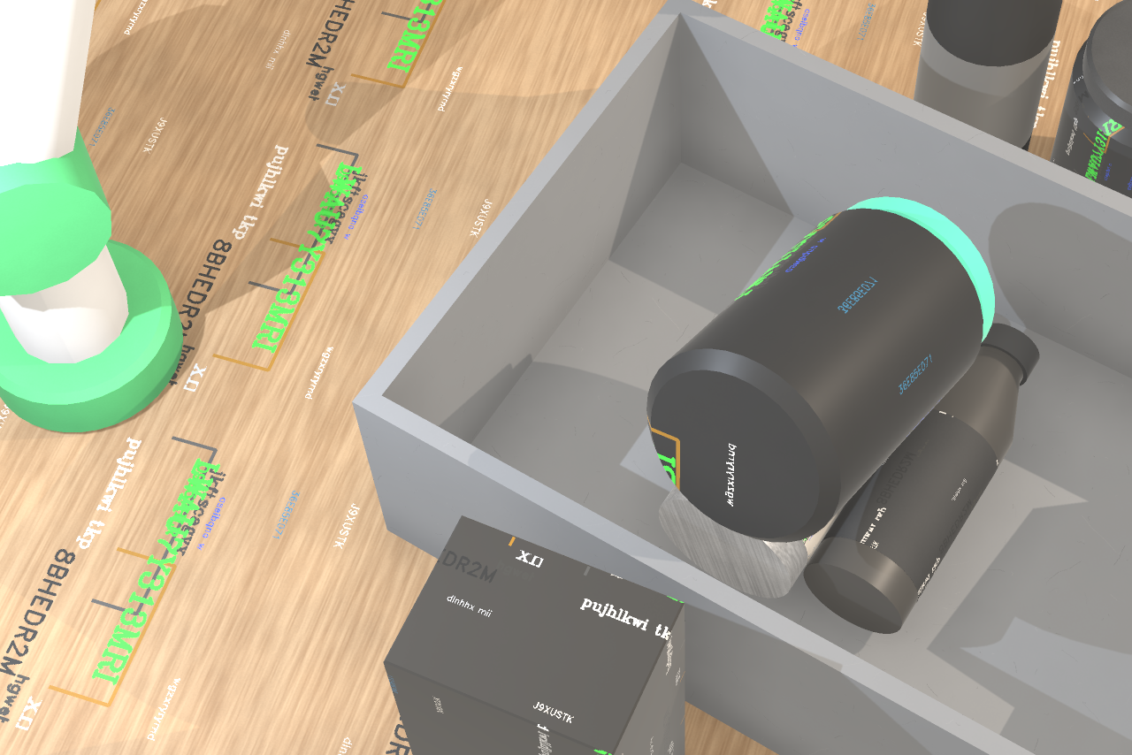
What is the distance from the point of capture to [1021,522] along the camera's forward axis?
3.155 feet

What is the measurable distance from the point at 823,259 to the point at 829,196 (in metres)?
0.18

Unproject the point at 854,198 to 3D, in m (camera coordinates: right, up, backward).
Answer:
(0.140, 0.087, -1.012)

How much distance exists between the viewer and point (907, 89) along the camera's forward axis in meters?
1.10

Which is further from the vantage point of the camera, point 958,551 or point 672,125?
point 672,125

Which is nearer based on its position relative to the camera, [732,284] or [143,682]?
[143,682]

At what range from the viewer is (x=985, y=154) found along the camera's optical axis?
36.54 inches

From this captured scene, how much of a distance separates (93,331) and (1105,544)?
47.9 centimetres

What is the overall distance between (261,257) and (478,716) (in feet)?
1.19

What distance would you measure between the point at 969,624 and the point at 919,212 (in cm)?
19.2

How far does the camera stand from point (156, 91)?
44.15 inches

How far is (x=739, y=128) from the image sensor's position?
1022 millimetres

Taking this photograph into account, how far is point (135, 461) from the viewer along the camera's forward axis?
3.297 feet

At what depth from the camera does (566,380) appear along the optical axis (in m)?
1.01

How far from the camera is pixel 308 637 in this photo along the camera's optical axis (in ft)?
3.13

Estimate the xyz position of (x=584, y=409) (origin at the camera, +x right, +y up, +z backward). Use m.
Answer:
(0.009, -0.016, -1.004)

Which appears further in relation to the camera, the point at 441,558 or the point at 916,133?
the point at 916,133
